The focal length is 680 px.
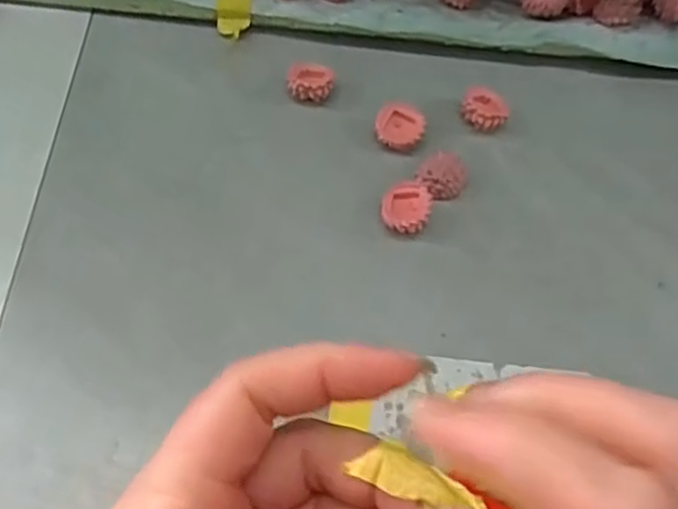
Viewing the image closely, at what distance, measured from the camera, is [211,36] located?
12.31 inches

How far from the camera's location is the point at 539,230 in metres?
0.28

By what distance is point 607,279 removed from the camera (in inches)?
10.46

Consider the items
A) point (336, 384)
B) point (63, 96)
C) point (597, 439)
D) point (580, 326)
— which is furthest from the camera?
point (63, 96)

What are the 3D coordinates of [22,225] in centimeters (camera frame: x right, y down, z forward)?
(-12.3, -1.1, 25.7)

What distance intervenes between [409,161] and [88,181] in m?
0.13

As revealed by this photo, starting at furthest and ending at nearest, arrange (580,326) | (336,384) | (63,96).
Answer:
(63,96)
(580,326)
(336,384)

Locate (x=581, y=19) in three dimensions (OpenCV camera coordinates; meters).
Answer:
(0.109, -0.106, 0.313)

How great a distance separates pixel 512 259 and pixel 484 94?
7.8cm

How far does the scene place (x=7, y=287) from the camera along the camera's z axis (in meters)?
0.25

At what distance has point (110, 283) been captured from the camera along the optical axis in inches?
9.74

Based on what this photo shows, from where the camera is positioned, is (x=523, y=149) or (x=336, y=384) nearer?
(x=336, y=384)

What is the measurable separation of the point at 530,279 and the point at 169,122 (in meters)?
0.16

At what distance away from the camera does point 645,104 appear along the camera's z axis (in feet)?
1.02

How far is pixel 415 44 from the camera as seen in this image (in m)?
0.32

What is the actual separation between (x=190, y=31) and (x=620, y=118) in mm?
197

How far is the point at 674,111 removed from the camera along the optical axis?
0.31 m

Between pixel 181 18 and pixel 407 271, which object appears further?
pixel 181 18

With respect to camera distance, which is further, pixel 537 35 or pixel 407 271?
pixel 537 35

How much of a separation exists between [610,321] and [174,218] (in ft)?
0.56

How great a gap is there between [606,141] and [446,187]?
0.256ft

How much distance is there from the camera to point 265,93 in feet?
0.98

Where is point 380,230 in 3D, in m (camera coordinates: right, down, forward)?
(0.016, -0.010, 0.269)
